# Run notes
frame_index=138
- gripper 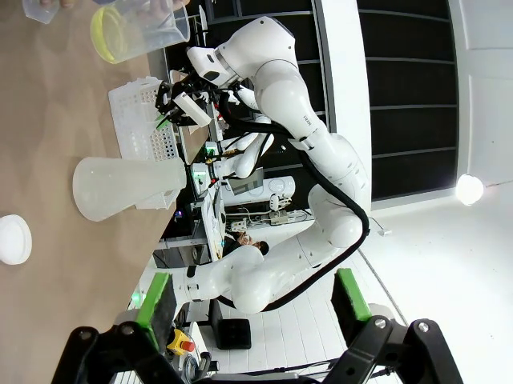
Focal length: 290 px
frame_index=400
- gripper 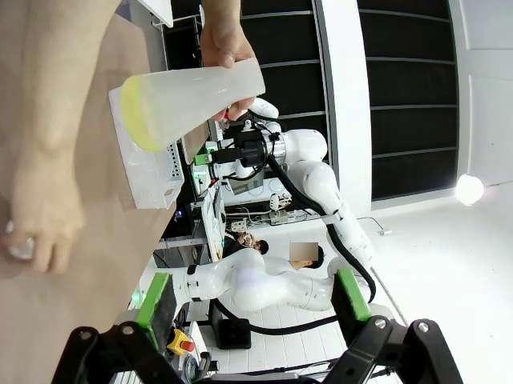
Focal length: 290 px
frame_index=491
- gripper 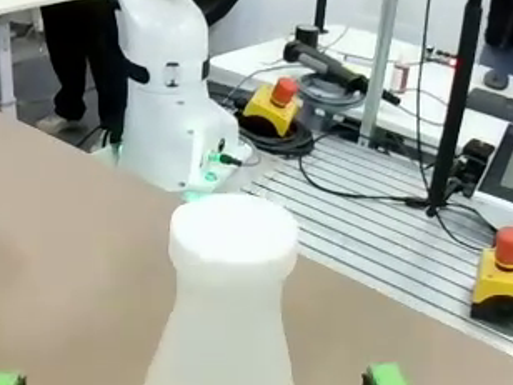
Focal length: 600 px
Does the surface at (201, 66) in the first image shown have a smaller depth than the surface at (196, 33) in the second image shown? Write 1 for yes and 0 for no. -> 1
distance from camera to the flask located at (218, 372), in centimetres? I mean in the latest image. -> 23.4 cm
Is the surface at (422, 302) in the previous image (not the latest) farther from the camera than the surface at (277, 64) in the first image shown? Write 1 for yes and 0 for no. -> 1
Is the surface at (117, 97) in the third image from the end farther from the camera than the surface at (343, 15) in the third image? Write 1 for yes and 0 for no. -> 0
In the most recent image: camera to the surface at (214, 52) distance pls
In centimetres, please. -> 330.5 cm
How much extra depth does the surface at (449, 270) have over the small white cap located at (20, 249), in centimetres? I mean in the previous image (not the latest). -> 298.2 cm
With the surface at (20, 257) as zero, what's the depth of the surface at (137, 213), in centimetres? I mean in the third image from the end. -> 37.6 cm
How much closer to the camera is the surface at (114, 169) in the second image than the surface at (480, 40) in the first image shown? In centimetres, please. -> 252.7 cm
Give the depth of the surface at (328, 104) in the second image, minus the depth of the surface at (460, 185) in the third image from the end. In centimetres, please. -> 181.5 cm
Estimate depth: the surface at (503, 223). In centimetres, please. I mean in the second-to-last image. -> 366.2 cm
